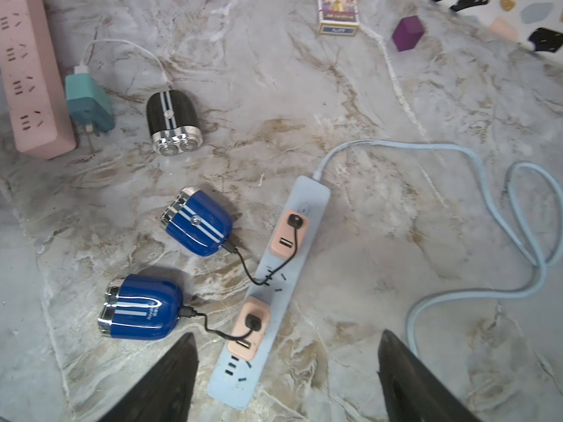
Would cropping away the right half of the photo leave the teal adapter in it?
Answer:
yes
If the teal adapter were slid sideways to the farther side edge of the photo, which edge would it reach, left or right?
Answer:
right
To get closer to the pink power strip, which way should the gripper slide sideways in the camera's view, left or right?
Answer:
left
